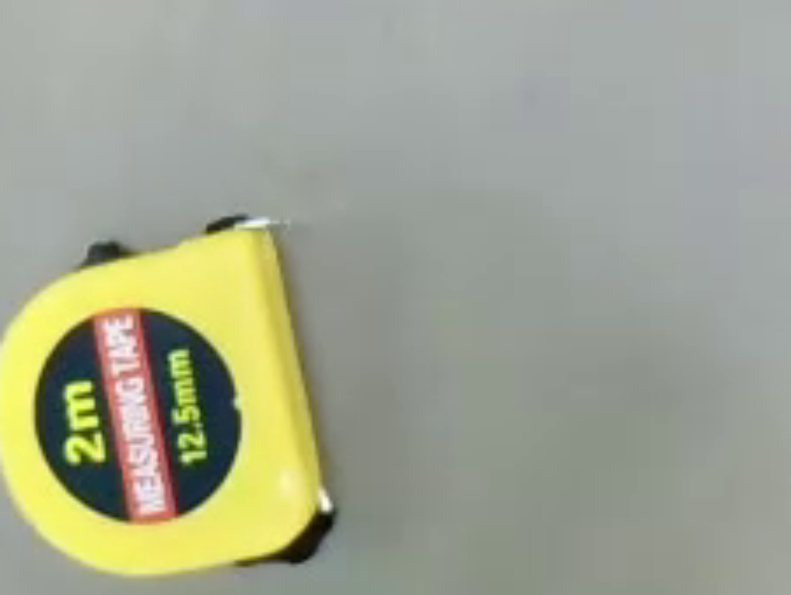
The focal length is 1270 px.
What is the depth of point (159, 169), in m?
0.241
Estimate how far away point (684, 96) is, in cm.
22.4
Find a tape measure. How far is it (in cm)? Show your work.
Location: (145, 393)
Edges: (115, 245), (183, 571)
Size in the image = sqrt((183 - 115)**2 + (571 - 245)**2) = 333 px
Actual size ~ 6.0 cm
Distance from the camera = focal length * actual size / size in the image = 1270 * 6.0 / 333 = 22.9 cm
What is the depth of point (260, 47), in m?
0.234
